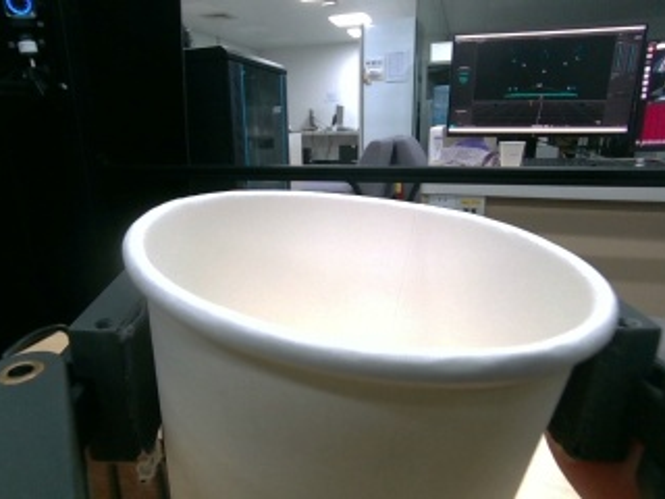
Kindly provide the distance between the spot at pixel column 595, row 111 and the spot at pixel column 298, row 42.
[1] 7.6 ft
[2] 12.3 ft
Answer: [2]
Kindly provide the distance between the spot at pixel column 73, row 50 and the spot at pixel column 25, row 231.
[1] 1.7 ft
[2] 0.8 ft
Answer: [1]
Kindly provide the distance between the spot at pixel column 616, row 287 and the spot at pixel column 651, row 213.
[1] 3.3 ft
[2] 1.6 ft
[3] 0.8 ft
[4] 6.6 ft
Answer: [3]
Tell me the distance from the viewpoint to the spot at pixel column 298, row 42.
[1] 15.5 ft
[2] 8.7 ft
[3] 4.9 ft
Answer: [1]
